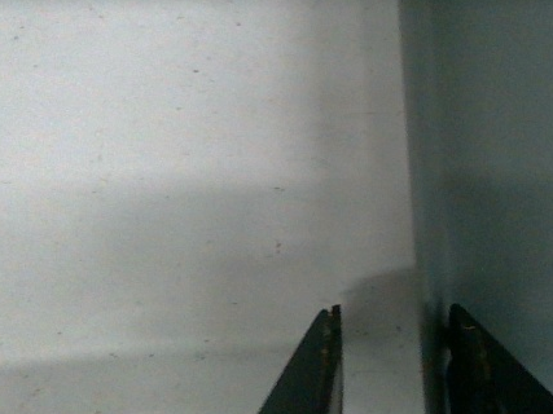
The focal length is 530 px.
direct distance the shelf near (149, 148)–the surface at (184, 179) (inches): 0.4
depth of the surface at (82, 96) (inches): 4.6
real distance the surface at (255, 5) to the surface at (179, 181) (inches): 1.6
